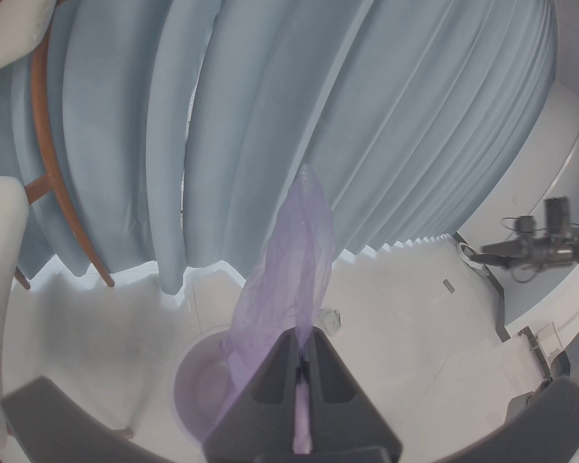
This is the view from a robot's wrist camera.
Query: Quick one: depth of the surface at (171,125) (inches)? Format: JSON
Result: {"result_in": 8.6}
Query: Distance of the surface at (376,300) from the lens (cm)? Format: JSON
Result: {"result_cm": 78.8}
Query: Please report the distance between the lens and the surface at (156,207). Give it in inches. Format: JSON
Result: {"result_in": 11.1}
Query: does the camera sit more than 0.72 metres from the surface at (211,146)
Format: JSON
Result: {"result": false}
